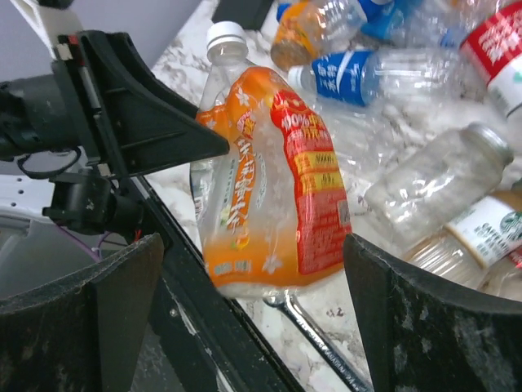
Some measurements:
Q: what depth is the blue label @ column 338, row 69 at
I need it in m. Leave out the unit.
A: 0.381
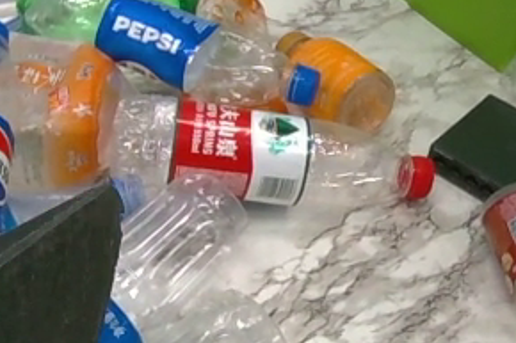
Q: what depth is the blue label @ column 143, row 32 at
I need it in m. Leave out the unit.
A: 0.520
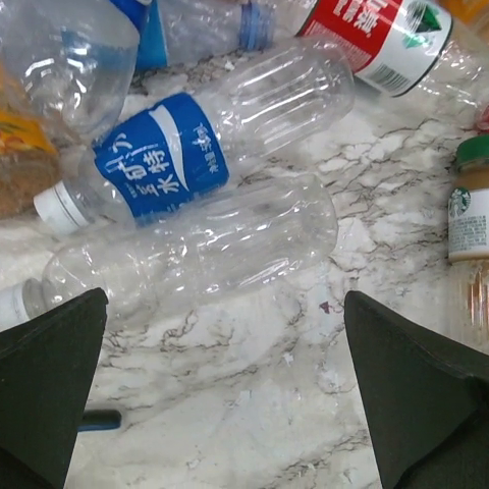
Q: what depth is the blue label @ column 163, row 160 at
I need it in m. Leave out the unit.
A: 0.229
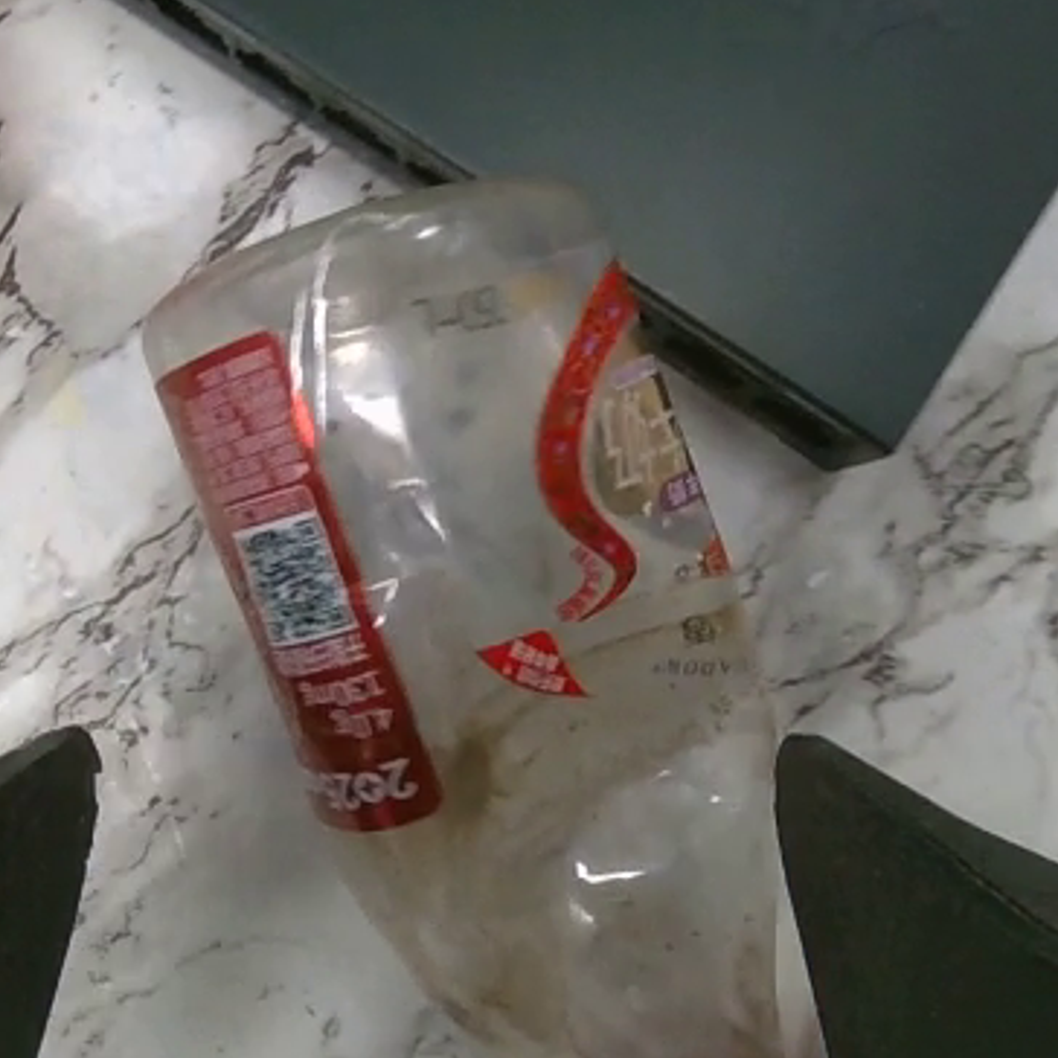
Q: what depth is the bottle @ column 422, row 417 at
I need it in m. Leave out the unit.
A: 0.121
